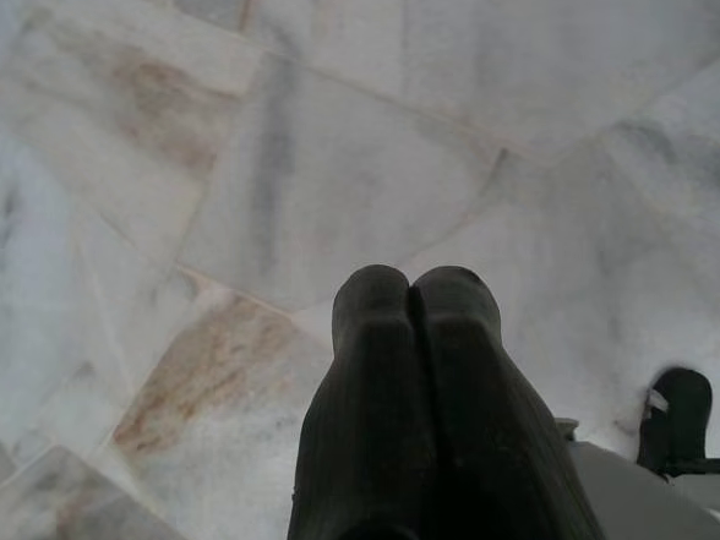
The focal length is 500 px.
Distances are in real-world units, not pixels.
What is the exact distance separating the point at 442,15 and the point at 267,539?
71.9 cm

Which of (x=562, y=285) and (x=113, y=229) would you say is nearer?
(x=562, y=285)

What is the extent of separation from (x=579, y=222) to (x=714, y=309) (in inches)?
7.68

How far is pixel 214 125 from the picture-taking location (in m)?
0.659

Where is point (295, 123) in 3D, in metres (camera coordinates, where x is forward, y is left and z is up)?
(0.649, 0.084, 0.192)

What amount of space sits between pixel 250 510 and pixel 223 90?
55.4 centimetres

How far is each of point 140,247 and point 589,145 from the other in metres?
0.596

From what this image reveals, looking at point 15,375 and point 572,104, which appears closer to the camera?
point 572,104

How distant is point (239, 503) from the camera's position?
25.54 inches

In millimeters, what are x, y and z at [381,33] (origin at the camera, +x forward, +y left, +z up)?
(643, -28, 308)

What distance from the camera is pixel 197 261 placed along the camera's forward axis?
656mm

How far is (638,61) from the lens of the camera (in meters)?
0.609

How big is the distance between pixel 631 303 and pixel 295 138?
472 mm

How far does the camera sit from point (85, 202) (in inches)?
26.43

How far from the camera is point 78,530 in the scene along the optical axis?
0.664 m

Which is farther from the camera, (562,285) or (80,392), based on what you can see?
(80,392)

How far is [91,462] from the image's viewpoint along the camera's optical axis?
2.178 feet

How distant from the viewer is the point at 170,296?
0.659m

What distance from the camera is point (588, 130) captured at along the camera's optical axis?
61.3 cm

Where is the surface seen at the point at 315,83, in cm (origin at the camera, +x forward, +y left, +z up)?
(64.9, 5.8, 24.3)

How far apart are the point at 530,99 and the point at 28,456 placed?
80.9cm
